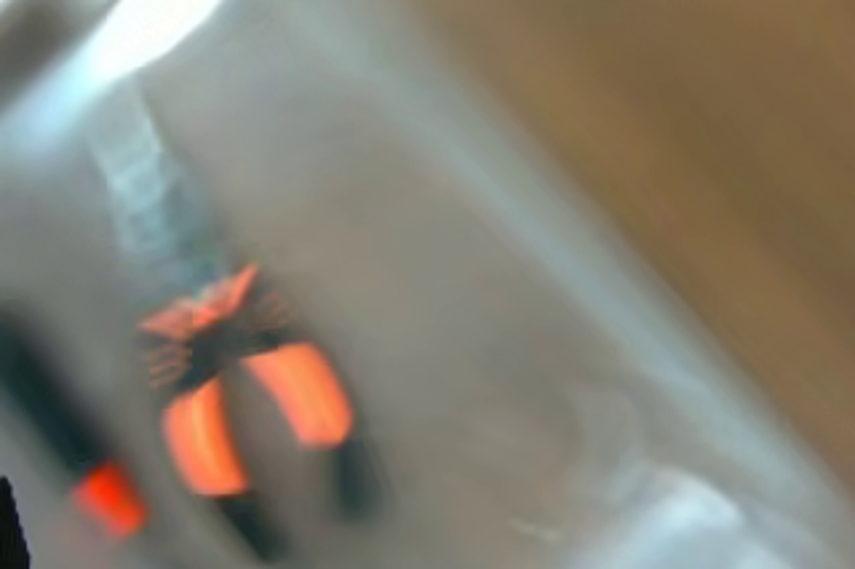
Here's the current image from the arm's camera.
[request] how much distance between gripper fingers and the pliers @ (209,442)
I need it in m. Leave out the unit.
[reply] 0.248
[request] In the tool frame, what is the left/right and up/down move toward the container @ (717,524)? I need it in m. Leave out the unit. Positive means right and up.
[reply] [0.101, -0.170]
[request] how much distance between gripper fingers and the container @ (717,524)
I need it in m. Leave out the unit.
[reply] 0.261
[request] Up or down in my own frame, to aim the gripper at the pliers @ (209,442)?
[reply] down
